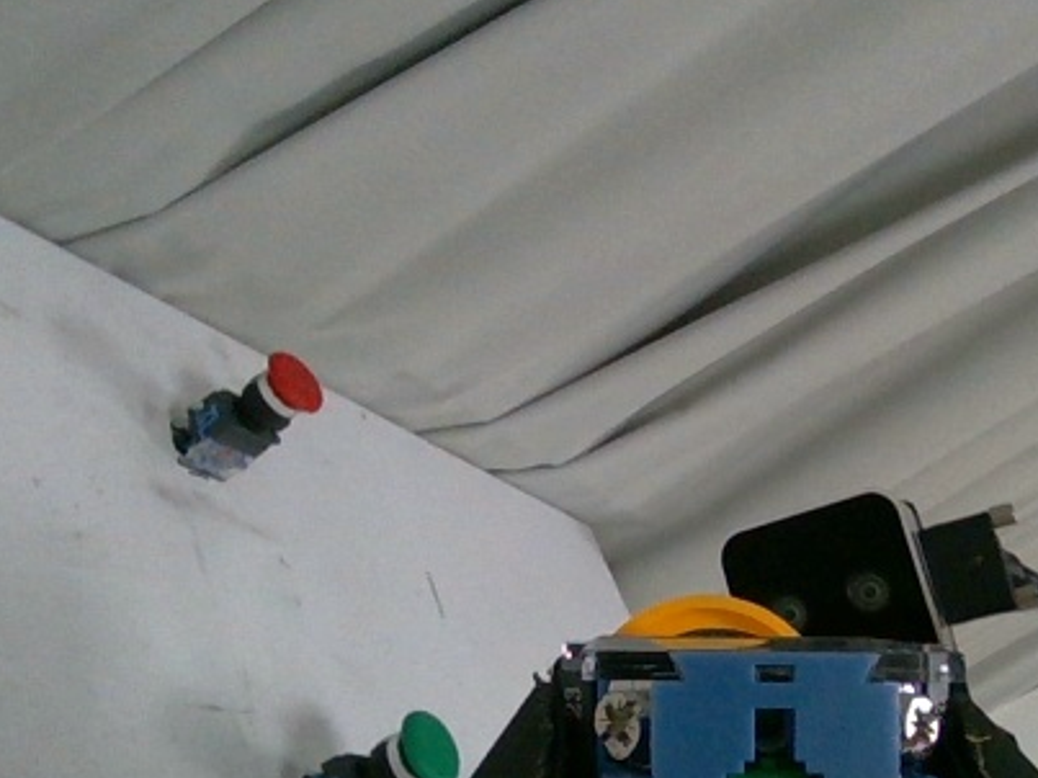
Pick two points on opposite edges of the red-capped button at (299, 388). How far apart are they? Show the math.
Real span ≈ 3.6 cm
Opposite edges: (269, 358), (318, 407)
Span in pixels = √((318 - 269)² + (407 - 358)²) = 69 px
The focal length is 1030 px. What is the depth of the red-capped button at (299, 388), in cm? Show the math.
Depth = focal length · real span / span in pixels = 1030 · 3.6 / 69 = 53.7 cm
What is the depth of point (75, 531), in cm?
45.3
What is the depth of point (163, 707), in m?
0.442
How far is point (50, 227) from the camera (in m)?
0.539
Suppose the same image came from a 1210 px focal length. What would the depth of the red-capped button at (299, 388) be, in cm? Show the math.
Depth = focal length · real span / span in pixels = 1210 · 3.6 / 69 = 63.1 cm
